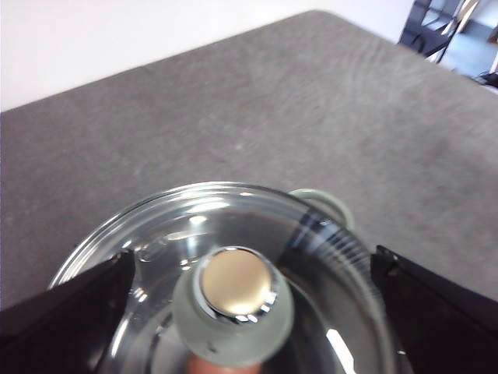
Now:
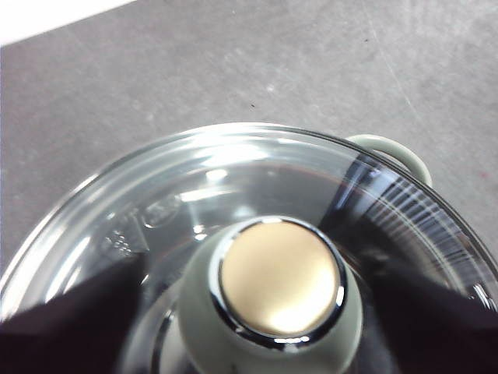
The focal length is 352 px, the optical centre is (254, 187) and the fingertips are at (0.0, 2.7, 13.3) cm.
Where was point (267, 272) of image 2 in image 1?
[231, 281]
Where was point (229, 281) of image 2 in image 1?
[206, 285]
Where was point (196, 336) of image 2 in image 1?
[185, 326]
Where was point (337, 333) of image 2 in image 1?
[272, 319]
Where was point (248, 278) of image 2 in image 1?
[219, 285]
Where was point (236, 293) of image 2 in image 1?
[211, 291]
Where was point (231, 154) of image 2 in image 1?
[207, 205]
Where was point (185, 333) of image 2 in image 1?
[178, 323]
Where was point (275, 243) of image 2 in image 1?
[236, 264]
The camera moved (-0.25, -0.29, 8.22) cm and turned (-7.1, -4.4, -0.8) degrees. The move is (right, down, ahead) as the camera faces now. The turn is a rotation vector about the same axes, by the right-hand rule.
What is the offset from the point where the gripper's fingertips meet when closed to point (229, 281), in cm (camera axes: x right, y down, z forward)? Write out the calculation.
In image 1: (206, 285)
Lens distortion: small
Without the rotation = (206, 285) rotated by (7.1, 4.4, 0.8) degrees = (233, 238)
Shift in y = 238 - 281 = -43 px
Pixels from centre = 238 - 187 = 51 px
Depth = (focal length * move down - pixels from centre * move ahead) / shift = (352 * (-0.29) - 51 * 8.22) / (-43) = (-102.08 - 419.22) / (-43) = -521.3 / (-43) = 12.1 cm
Right of the camera = (x - centre x) * depth / focal length = (229 - 254) * 12.1 / 352 = -0.9 cm
Down from the camera = (y - centre y) * depth / focal length = (281 - 187) * 12.1 / 352 = 3.2 cm
Offset = (right, down, depth) - fingertips = (-0.9, 3.2, 12.1) - (0.0, 2.7, 13.3) = (-0.9, 0.5, -1.2) cm
Between the fingers? yes
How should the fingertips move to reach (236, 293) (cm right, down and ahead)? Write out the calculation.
In image 1: (211, 291)
Lens distortion: small
Without the rotation = (211, 291) rotated by (7.1, 4.4, 0.8) degrees = (238, 244)
Shift in y = 244 - 293 = -49 px
Pixels from centre = 244 - 187 = 57 px
Depth = (focal length * move down - pixels from centre * move ahead) / shift = (352 * (-0.29) - 57 * 8.22) / (-49) = (-102.08 - 468.54) / (-49) = -570.62 / (-49) = 11.6 cm
Right of the camera = (x - centre x) * depth / focal length = (236 - 254) * 11.6 / 352 = -0.6 cm
Down from the camera = (y - centre y) * depth / focal length = (293 - 187) * 11.6 / 352 = 3.5 cm
Offset = (right, down, depth) - fingertips = (-0.6, 3.5, 11.6) - (0.0, 2.7, 13.3) = (-0.6, 0.8, -1.7) cm
Between the fingers? yes
